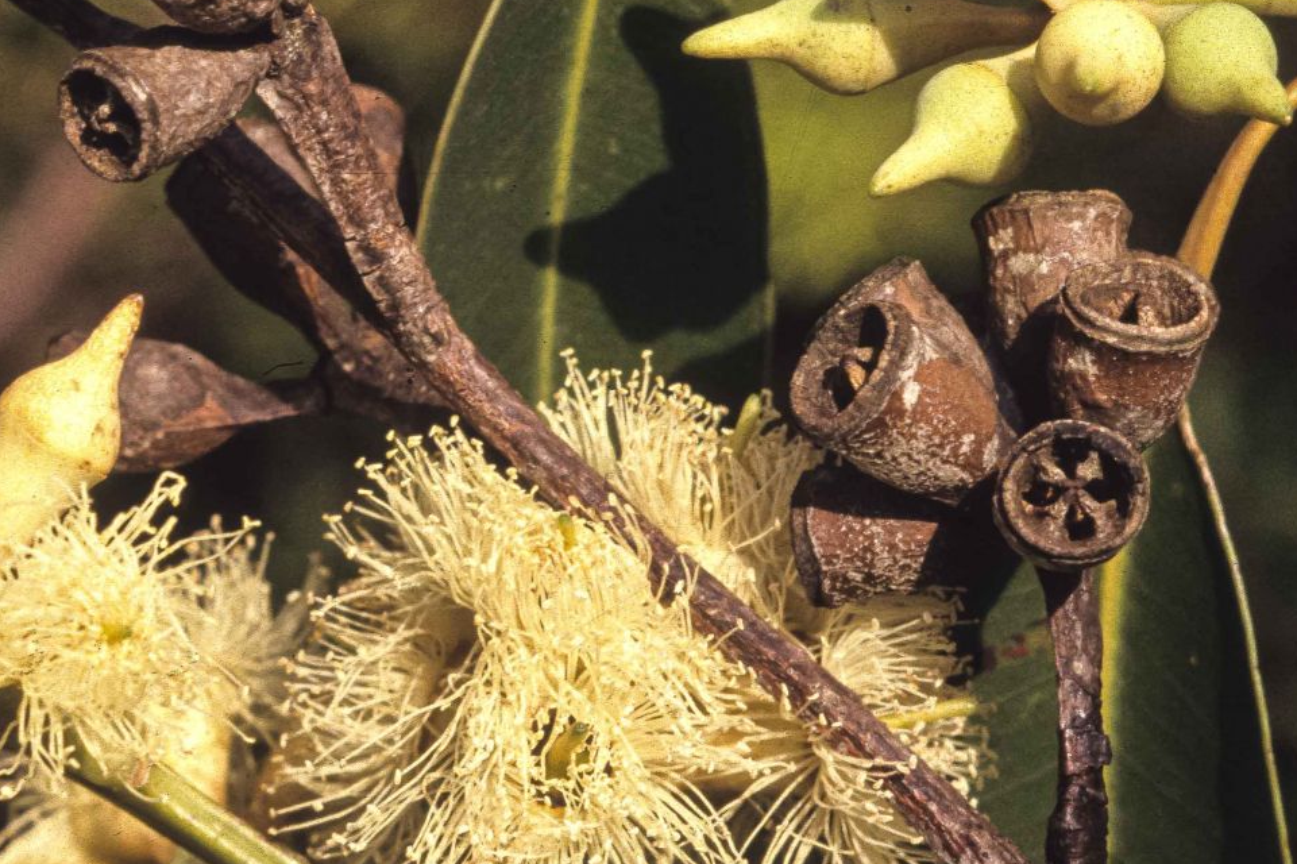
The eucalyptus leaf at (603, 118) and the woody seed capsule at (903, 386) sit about 0.044 m from each other.
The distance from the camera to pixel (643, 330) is 0.168 m.
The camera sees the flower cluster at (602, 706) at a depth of 0.149 m.
